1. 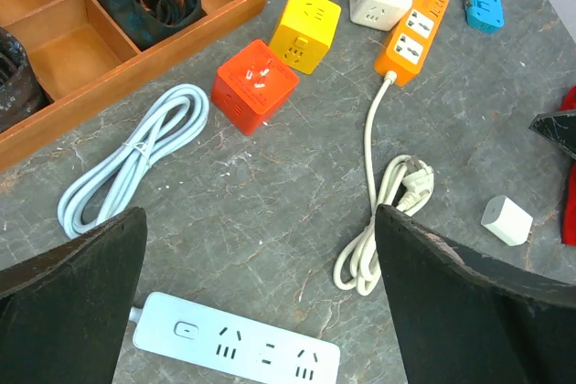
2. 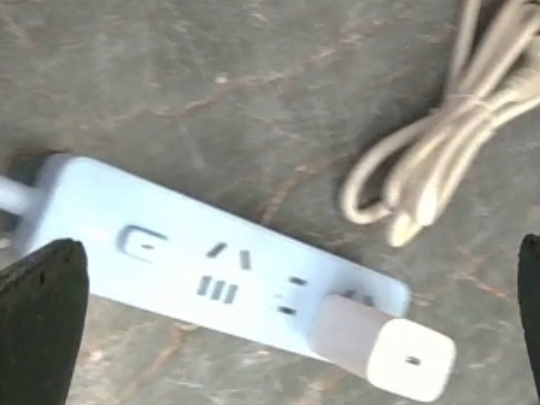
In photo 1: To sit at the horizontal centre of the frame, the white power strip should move right.
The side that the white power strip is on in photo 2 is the left.
